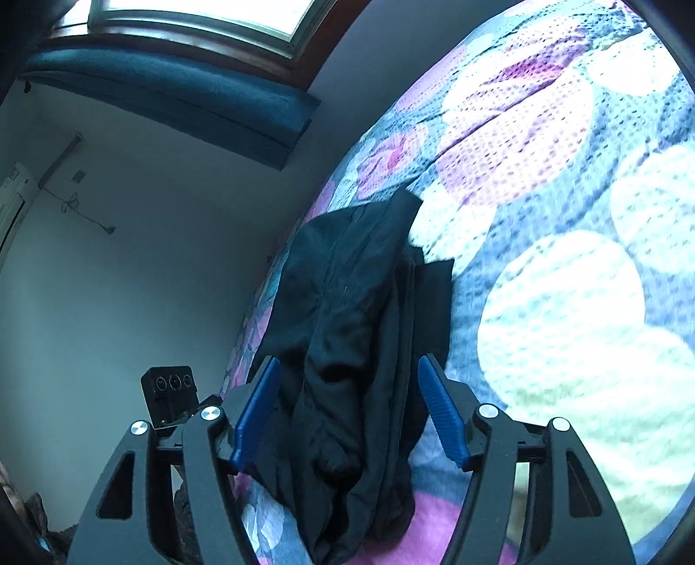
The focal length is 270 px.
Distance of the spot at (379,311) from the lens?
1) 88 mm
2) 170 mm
2) 170 mm

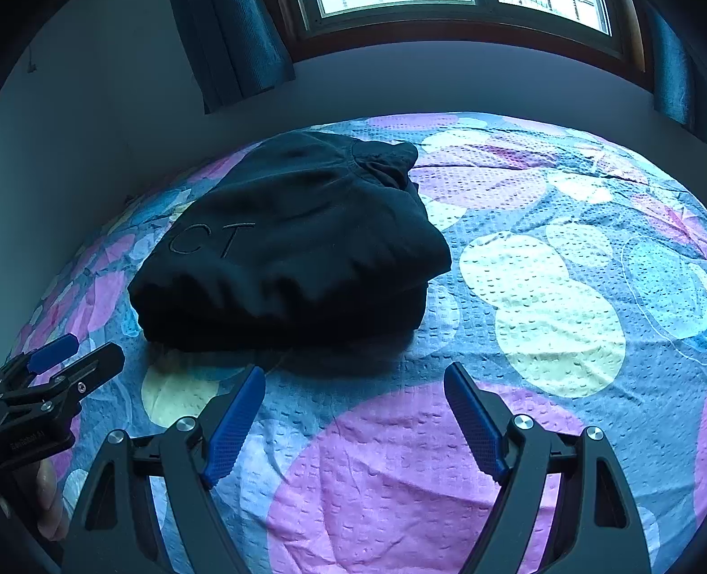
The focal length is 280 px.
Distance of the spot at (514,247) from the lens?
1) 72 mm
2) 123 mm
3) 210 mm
3) 210 mm

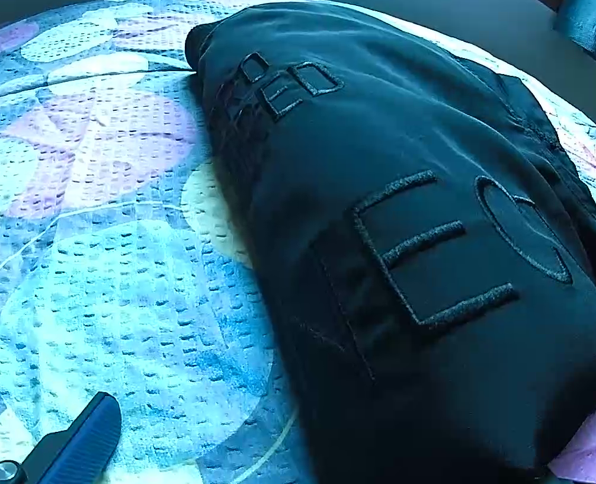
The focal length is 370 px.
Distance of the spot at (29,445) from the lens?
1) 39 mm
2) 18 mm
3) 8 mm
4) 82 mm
4) 82 mm

